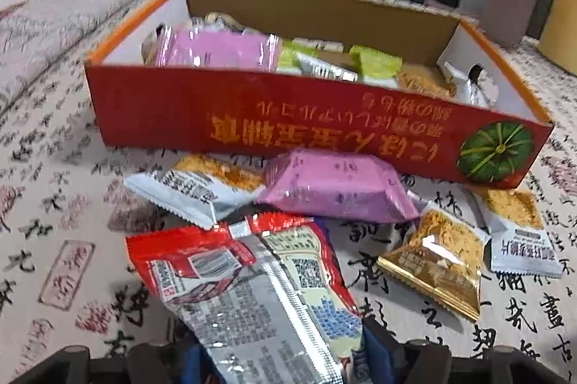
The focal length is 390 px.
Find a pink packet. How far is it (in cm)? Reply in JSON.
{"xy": [359, 187], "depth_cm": 20.0}
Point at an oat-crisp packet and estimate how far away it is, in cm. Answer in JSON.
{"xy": [520, 243], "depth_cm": 22.1}
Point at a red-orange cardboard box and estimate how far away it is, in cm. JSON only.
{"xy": [145, 107], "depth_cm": 23.2}
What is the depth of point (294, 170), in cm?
20.8
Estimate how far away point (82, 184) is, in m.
0.236
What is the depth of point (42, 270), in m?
0.189
